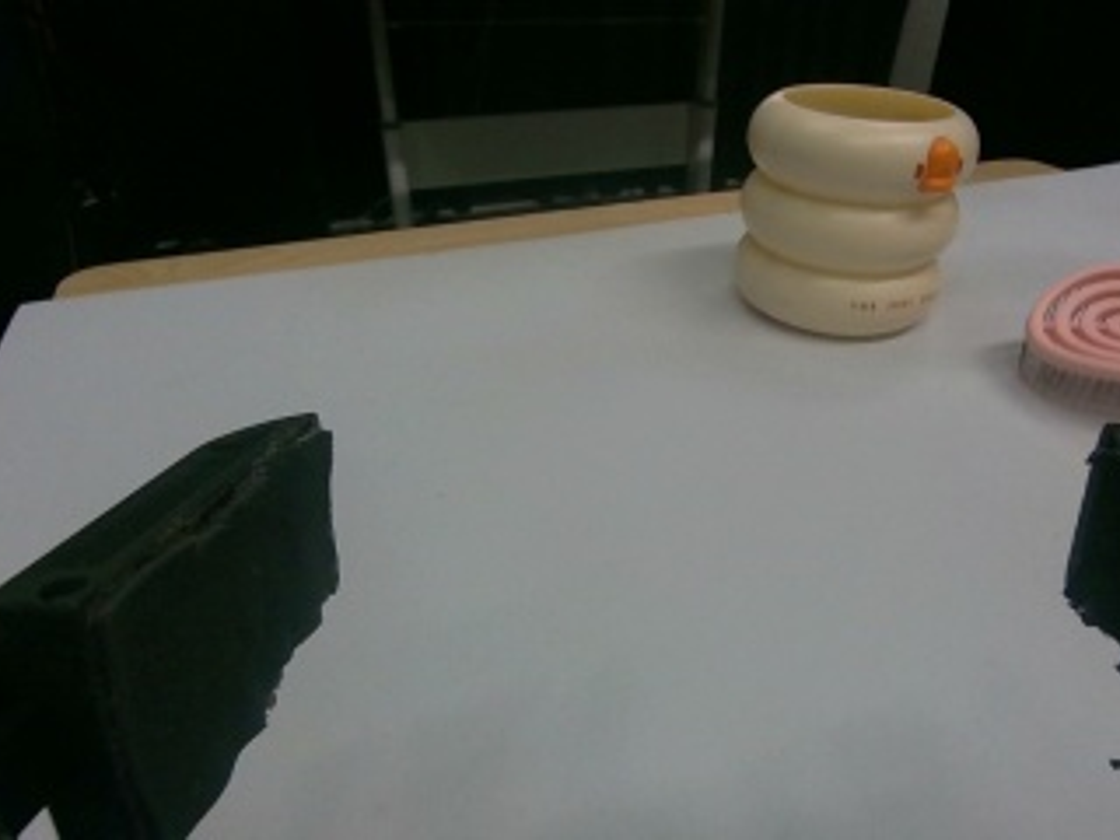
Width-wise, the cup comes in at 0.098 m.
In this image, the depth of the cup is roughly 0.313 m.
